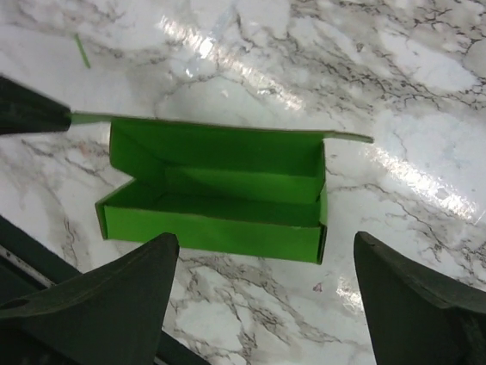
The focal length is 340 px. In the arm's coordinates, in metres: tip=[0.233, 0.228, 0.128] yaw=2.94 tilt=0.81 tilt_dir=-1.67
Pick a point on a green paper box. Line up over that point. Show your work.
Green paper box: pixel (237, 190)
Going straight down, the gripper lands at: (272, 227)
Gap right in the image ≈ -0.036 m
Gap up in the image ≈ 0.015 m
Image right, in the arm's axes = (cos(yaw), sin(yaw)) = (cos(2.94), sin(2.94)) = (-0.980, 0.200)
Image up, in the arm's axes = (-sin(yaw), cos(yaw)) = (-0.200, -0.980)
Move = gap right · image right + gap up · image up = -0.036 · (-0.980, 0.200) + 0.015 · (-0.200, -0.980) = (0.032, -0.022) m
Goal = tip + move = (0.233, 0.228) + (0.032, -0.022) = (0.265, 0.206) m
Length of the move = √(0.032² + (-0.022)²) = 0.039 m
Lined up before moving (within 0.02 m)? 0.039 ≥ 0.02, so no
